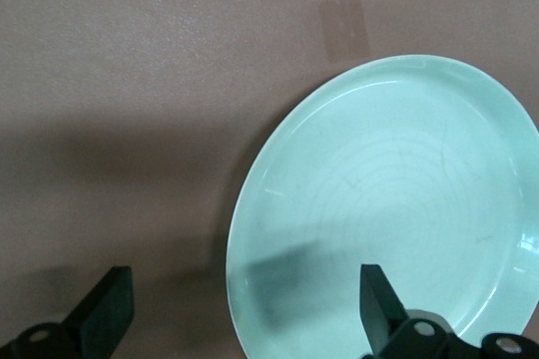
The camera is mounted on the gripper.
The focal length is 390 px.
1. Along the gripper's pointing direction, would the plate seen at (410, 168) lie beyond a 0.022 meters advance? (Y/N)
Y
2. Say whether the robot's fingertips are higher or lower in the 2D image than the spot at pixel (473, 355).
higher
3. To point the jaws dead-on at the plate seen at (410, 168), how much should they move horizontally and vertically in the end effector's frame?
right 83 millimeters, then up 38 millimeters
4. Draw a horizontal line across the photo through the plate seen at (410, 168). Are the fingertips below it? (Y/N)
Y
